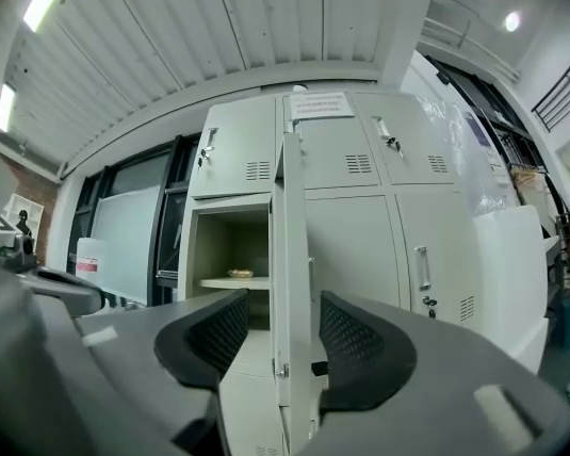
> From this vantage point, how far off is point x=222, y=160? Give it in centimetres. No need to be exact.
46 cm
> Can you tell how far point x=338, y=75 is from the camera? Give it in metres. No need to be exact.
1.05 m
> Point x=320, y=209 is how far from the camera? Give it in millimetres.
404 mm
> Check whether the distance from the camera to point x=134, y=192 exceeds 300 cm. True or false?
False
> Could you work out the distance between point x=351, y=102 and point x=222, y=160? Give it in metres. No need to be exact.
0.51 m
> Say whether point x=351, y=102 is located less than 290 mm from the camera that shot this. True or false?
False
